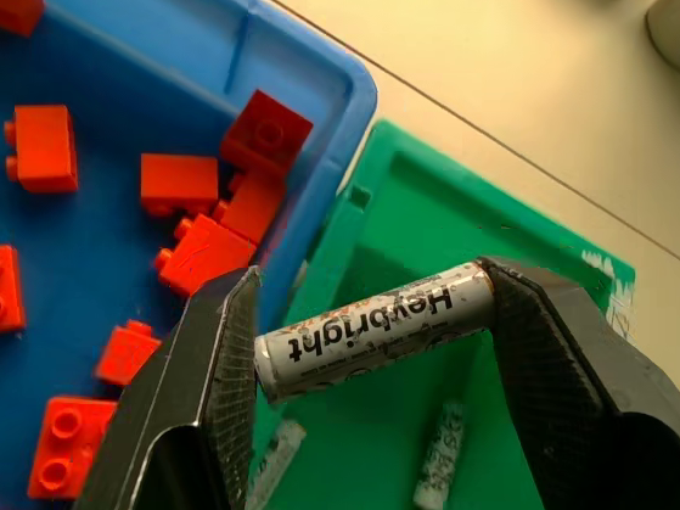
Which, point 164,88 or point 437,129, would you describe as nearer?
point 164,88

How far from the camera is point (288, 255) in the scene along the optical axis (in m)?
0.150

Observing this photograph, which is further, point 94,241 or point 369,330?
point 94,241

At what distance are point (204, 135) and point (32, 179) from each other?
7.1cm

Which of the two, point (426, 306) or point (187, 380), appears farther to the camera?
point (426, 306)

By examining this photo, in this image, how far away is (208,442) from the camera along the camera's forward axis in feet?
0.193

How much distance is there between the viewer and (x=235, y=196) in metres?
0.193

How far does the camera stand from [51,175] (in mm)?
176

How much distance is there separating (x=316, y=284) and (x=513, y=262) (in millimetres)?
71

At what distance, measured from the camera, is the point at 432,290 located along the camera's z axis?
0.318ft

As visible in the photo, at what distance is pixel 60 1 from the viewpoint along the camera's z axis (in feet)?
0.633

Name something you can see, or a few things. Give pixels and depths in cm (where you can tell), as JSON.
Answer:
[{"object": "green bin", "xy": [522, 468]}, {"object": "battery", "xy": [374, 326], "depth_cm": 9.5}]

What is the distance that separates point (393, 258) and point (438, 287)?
11.7cm

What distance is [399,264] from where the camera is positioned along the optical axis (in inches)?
8.49

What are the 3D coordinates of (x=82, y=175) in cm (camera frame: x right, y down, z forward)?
(-10.5, -3.2, 19.0)

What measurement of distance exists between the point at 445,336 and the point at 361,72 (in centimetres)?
11.7

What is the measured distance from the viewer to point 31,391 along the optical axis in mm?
165

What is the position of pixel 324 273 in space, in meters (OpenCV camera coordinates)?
(-0.005, 0.006, 0.153)
